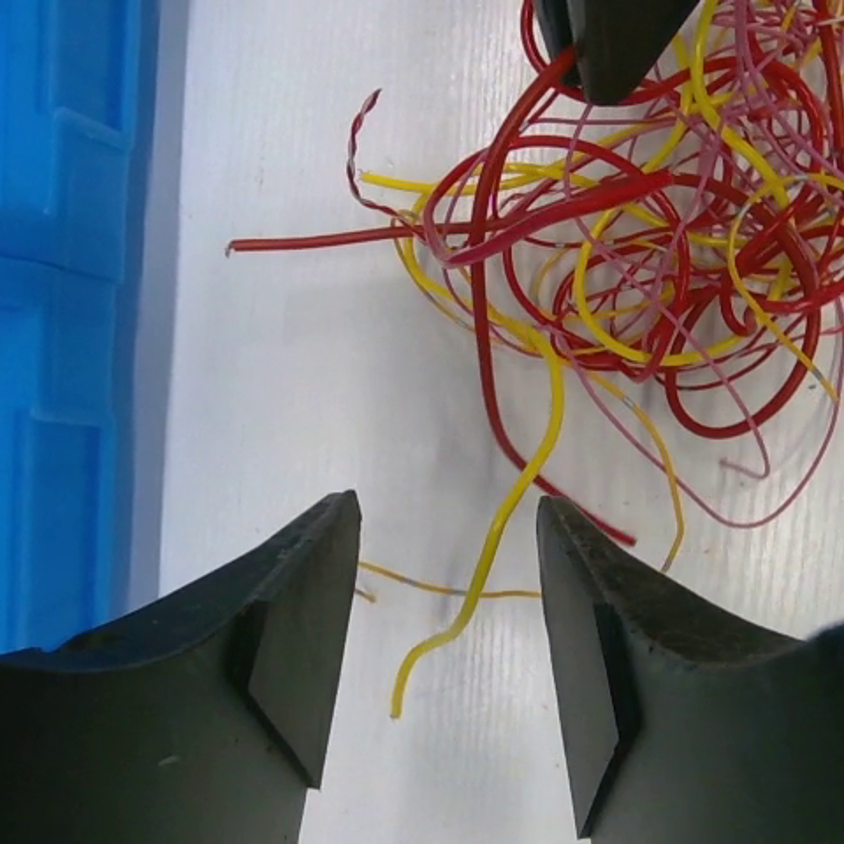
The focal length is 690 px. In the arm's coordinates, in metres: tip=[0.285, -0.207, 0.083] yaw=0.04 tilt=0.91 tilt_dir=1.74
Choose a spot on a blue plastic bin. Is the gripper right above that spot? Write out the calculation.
Blue plastic bin: pixel (29, 92)
Spot straight below the gripper: (493, 484)
Offset right in the picture ≈ -0.113 m
Offset up in the picture ≈ 0.107 m
Picture right, in the arm's axes = (cos(yaw), sin(yaw)) = (cos(0.04), sin(0.04)) = (0.999, 0.040)
Picture up, in the arm's axes = (-sin(yaw), cos(yaw)) = (-0.040, 0.999)
Move = offset right · picture right + offset up · picture up = -0.113 · (0.999, 0.040) + 0.107 · (-0.040, 0.999) = (-0.117, 0.102) m
Target = tip + move = (0.285, -0.207) + (-0.117, 0.102) = (0.168, -0.105) m
Distance to move = √((-0.117)² + 0.102²) = 0.155 m
Lined up (within 0.02 m)? 0.155 ≥ 0.02, so no
